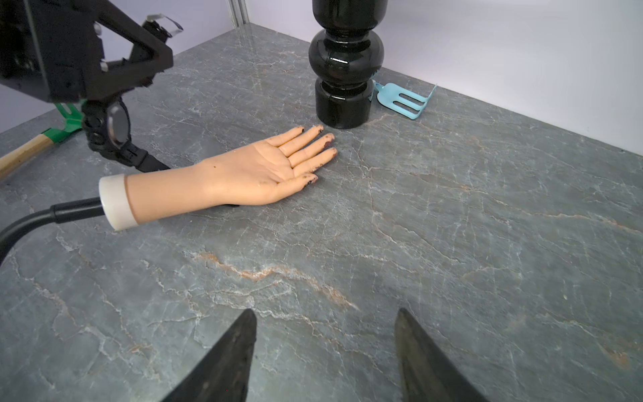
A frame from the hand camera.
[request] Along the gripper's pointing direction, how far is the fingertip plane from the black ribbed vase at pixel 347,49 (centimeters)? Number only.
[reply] 26.8
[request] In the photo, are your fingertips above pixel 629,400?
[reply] yes
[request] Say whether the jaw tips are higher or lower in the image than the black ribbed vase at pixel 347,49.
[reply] lower
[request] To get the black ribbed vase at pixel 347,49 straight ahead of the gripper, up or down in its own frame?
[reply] up
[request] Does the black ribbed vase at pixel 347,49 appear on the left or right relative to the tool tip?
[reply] right
